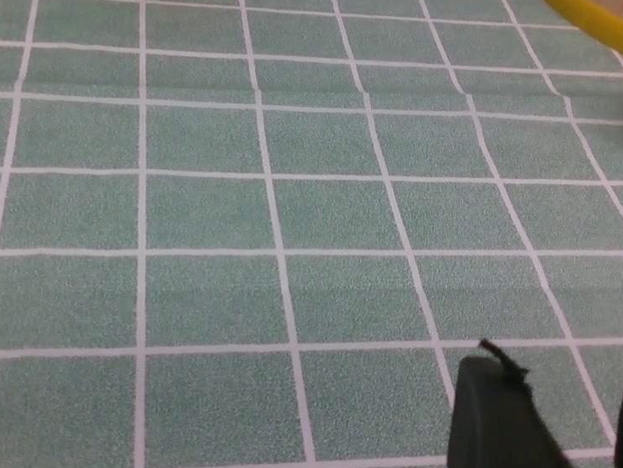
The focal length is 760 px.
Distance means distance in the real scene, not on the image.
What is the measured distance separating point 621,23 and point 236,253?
243 mm

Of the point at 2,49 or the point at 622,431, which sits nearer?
the point at 622,431

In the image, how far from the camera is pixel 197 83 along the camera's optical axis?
1.044 feet

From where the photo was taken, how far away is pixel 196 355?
0.231 meters

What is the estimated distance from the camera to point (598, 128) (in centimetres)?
34.6

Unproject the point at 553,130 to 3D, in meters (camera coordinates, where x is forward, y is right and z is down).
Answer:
(0.338, 0.105, -0.045)

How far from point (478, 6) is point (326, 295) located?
0.709 feet

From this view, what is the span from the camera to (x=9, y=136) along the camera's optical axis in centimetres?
27.6

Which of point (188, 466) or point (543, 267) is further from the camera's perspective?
point (543, 267)

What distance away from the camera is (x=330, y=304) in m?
0.254

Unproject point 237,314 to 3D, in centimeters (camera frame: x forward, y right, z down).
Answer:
(24.4, -2.4, 2.6)

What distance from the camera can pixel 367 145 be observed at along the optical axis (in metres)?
0.310

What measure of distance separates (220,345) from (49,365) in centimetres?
5.1

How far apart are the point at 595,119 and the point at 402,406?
184 mm

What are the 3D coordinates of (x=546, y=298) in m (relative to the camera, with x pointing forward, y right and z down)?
(0.273, 0.082, 0.022)

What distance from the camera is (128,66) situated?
0.317 metres

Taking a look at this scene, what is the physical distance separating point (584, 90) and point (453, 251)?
13.5cm

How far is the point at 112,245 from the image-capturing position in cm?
25.3

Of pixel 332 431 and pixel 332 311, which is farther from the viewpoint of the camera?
pixel 332 311

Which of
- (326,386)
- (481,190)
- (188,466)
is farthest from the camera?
(481,190)

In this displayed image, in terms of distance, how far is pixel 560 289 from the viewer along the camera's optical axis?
278mm

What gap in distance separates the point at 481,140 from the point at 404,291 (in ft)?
0.311

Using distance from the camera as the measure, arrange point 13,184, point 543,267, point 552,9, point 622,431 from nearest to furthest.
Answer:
point 622,431, point 13,184, point 543,267, point 552,9
